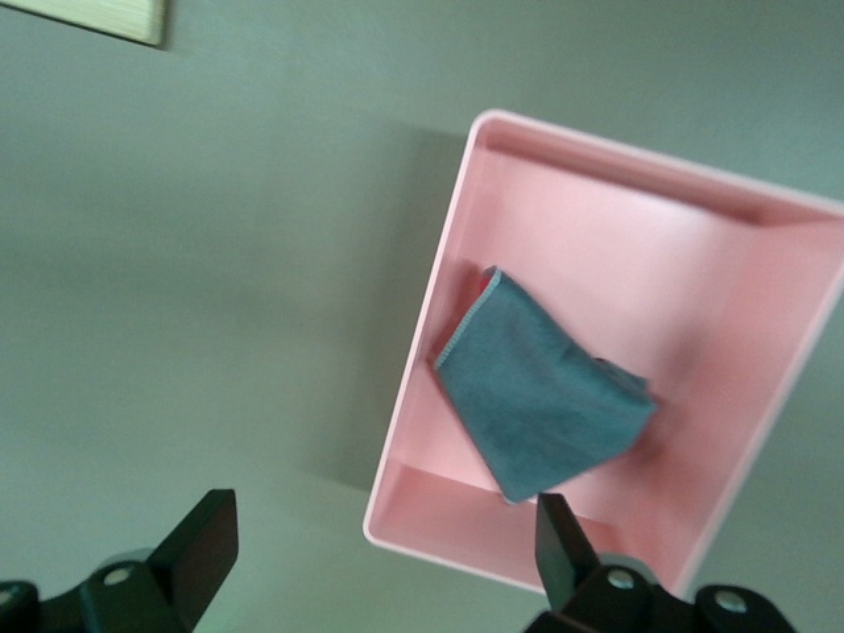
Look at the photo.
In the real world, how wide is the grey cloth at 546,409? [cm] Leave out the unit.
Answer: 16.6
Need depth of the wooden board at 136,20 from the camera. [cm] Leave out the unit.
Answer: 39.1
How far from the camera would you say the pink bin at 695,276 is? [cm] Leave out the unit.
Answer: 40.7
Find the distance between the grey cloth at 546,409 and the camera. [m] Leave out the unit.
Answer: 0.431
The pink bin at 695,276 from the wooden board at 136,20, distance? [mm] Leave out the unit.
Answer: 483
